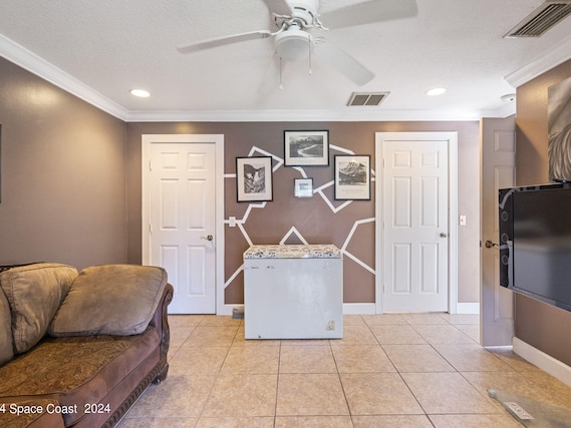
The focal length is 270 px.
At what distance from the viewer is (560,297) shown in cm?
139

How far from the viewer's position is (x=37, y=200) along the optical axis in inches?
85.9

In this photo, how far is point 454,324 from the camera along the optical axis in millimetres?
2958

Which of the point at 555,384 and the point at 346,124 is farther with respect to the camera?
the point at 346,124

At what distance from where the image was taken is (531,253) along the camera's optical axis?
1.56 metres

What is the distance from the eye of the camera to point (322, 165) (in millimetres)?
3252

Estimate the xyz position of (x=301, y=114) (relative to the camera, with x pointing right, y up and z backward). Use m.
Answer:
(0.19, 1.17, -3.20)

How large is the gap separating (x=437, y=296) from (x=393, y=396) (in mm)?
1815

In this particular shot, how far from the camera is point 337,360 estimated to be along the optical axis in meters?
2.27

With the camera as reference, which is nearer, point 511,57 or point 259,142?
point 511,57

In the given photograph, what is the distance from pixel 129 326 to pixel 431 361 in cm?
231

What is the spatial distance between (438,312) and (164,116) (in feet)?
13.2

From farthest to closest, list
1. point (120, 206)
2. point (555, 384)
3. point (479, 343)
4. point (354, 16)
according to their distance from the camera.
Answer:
point (120, 206), point (479, 343), point (555, 384), point (354, 16)

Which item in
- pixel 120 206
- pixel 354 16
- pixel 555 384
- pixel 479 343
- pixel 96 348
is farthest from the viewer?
pixel 120 206

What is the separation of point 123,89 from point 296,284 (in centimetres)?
248

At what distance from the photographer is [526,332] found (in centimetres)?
229

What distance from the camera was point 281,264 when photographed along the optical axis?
261 centimetres

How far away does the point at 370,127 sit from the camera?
325cm

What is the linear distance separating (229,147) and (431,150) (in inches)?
95.0

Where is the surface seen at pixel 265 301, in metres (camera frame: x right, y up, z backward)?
(-0.19, -0.84, -2.62)

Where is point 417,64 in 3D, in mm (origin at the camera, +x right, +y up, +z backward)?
(1052, 1185, -2140)

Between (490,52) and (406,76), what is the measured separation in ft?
1.91

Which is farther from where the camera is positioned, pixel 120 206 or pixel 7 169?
pixel 120 206
